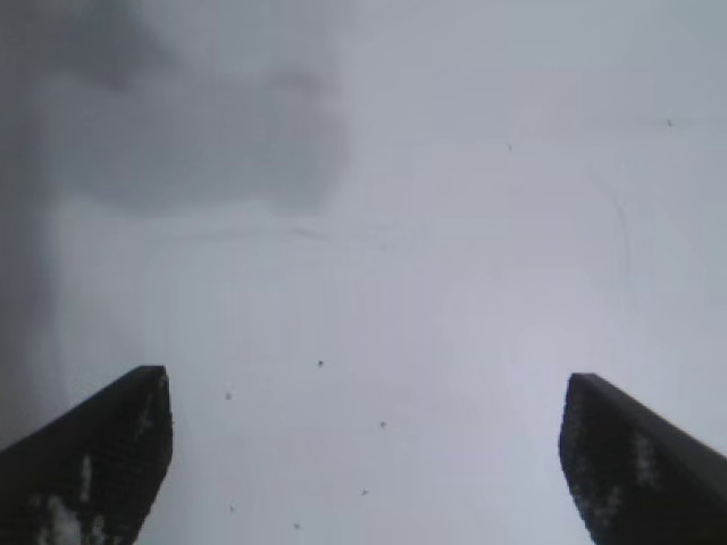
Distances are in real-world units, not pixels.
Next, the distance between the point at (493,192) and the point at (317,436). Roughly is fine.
142 millimetres
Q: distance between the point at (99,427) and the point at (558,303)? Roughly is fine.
225 millimetres
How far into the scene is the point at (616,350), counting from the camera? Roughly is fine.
277 millimetres
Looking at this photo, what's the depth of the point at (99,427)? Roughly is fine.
91 millimetres
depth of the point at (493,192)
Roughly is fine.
269 millimetres
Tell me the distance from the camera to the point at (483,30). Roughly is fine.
264 millimetres
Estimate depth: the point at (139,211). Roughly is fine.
269 millimetres
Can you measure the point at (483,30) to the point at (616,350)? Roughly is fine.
161 millimetres
